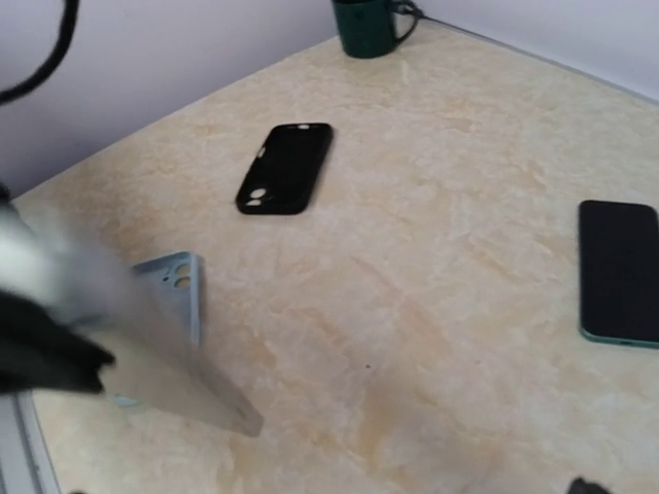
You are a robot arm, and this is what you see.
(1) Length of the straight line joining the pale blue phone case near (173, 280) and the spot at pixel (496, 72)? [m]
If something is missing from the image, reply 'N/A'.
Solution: 0.476
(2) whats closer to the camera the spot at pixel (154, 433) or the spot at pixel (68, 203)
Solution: spot at pixel (154, 433)
